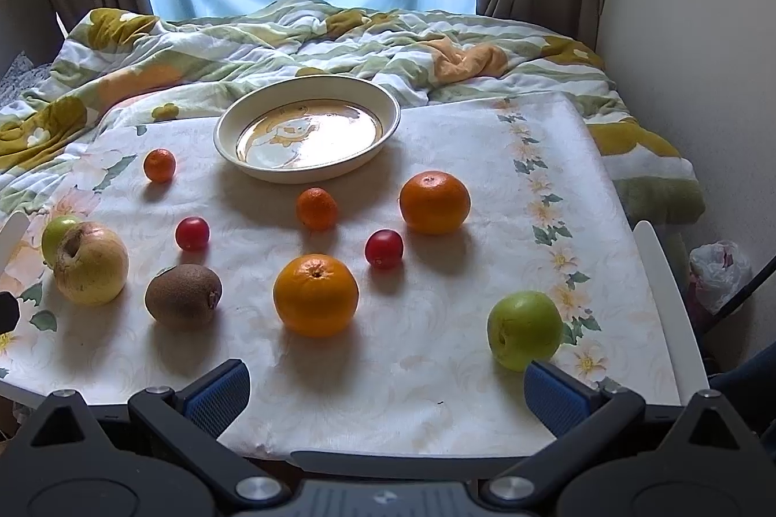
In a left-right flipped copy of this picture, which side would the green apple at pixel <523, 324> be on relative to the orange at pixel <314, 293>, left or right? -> left
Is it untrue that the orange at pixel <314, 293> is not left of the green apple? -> yes
